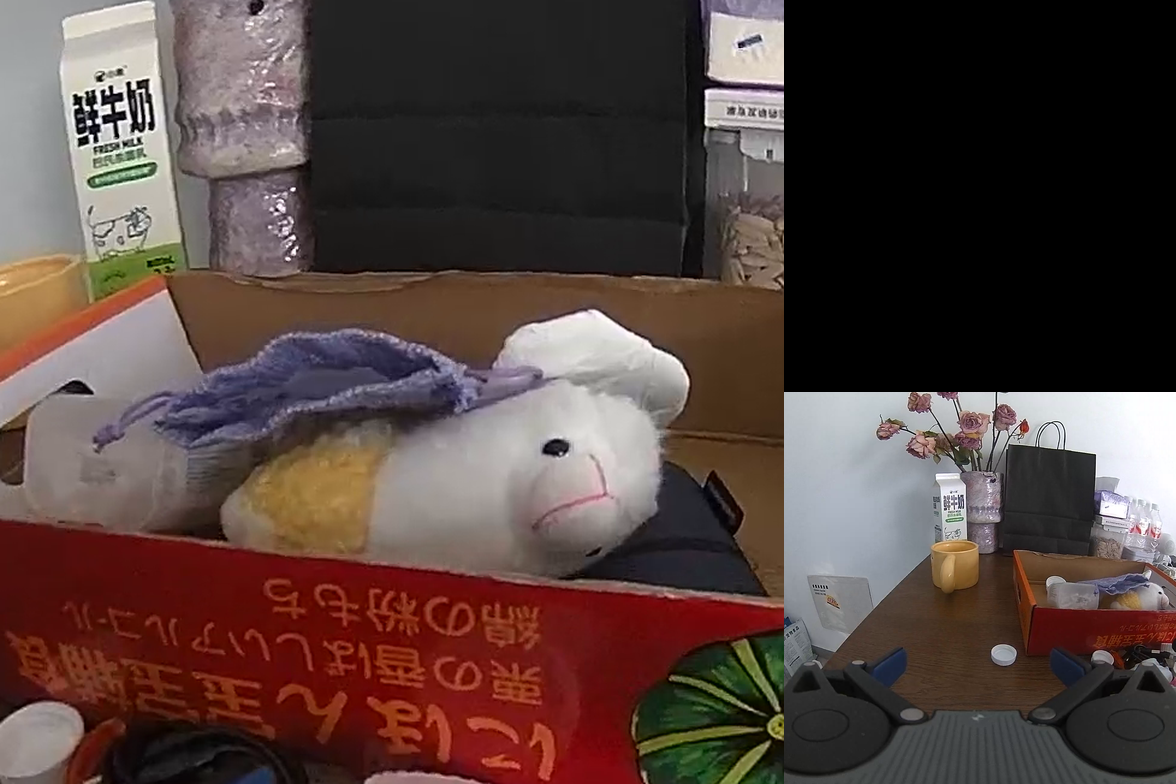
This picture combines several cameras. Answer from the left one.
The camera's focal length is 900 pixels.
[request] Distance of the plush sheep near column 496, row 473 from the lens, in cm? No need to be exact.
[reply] 21 cm from the camera.
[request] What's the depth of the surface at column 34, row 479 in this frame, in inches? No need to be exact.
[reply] Approximately 11 in.
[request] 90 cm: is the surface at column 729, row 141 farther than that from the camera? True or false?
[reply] false
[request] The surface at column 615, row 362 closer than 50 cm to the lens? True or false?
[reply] true
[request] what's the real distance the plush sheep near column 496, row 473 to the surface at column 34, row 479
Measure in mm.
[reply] It's about 161 mm.
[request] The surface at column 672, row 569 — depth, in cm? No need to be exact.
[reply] The camera is 22 cm from the surface at column 672, row 569.
